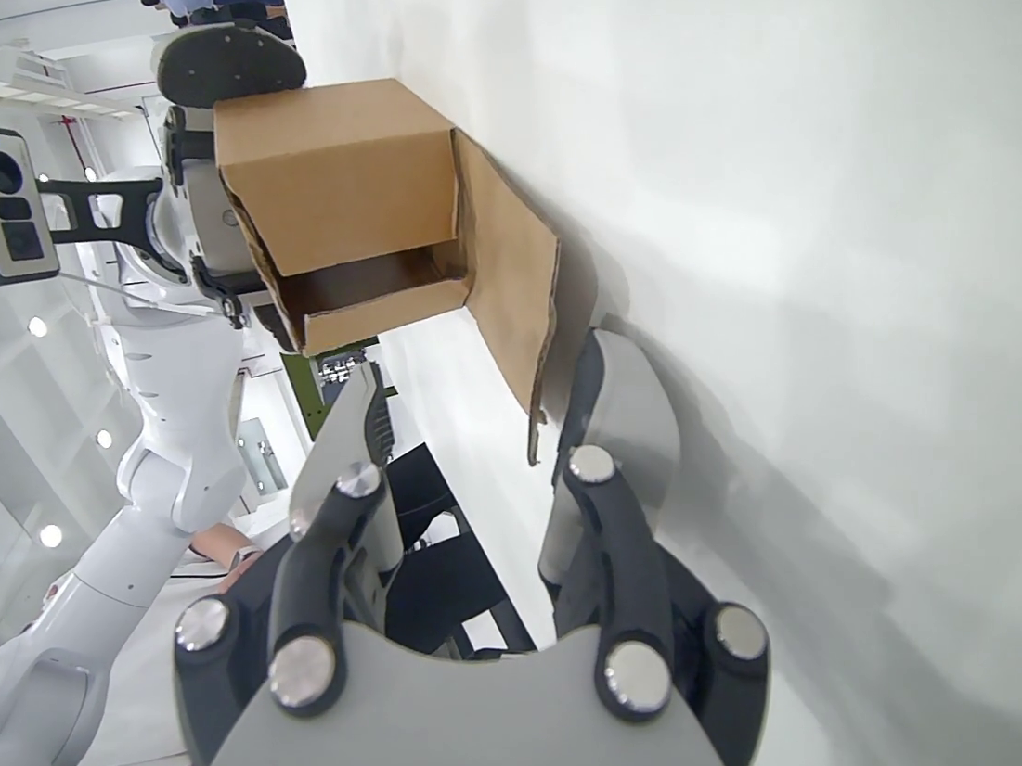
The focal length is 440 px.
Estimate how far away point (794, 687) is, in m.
0.078
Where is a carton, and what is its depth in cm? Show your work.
Position in the image: (376, 217)
Edges: (346, 344), (451, 124)
Apparent span = sqrt((451 - 346)^2 + (344 - 124)^2) = 244 px
Real span: about 9.1 cm
Depth = focal length * real span / apparent span = 440 * 9.1 / 244 = 16.4 cm
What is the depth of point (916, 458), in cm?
4.8
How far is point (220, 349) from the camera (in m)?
0.395
